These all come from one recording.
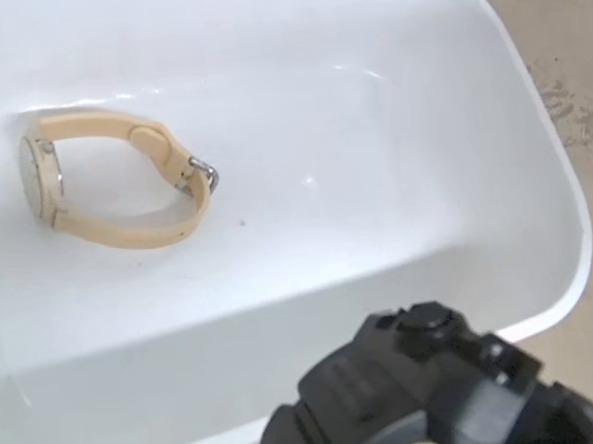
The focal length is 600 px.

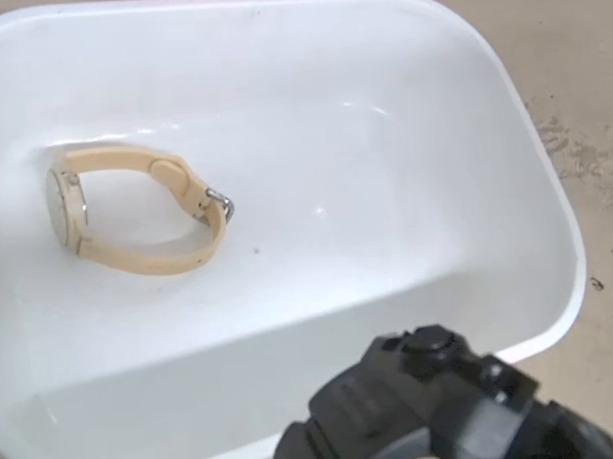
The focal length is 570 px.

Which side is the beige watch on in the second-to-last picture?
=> left
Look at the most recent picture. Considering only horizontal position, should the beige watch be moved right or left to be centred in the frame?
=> right
